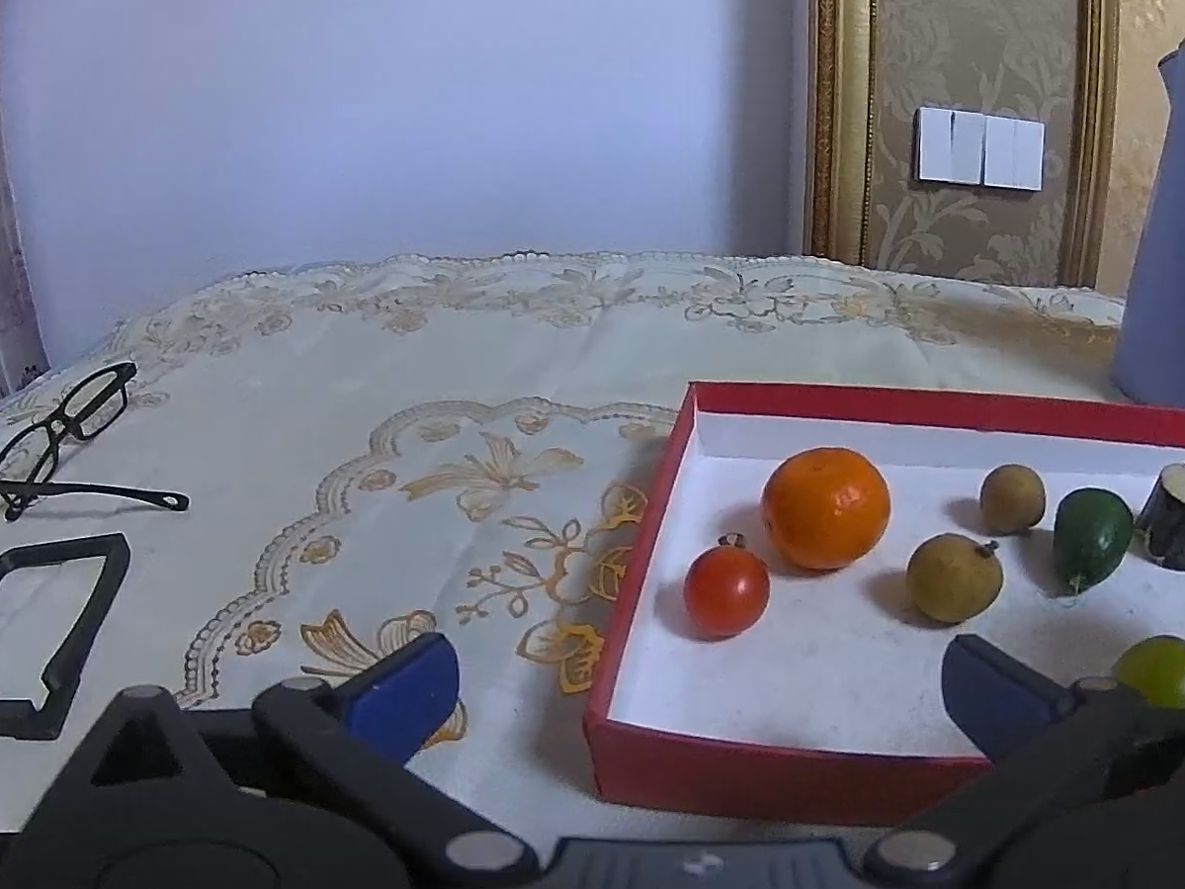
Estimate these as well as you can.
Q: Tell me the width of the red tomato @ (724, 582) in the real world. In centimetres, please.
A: about 2.7 cm
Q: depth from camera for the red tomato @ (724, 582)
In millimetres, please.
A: about 218 mm
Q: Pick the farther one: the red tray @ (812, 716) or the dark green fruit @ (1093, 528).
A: the dark green fruit
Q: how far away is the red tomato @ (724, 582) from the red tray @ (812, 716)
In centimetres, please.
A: about 4.8 cm
